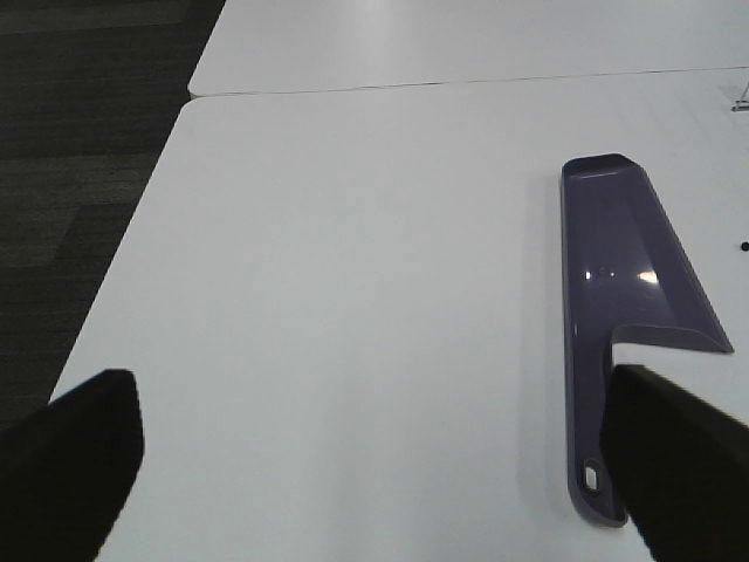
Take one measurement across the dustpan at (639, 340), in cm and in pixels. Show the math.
Real span ≈ 11.9 cm
Edges: (564, 342), (728, 338)
Span in the image = √((728 - 564)² + (342 - 338)²) = 164 px
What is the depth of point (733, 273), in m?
0.47
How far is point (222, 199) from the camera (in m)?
0.56
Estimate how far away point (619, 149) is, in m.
0.58
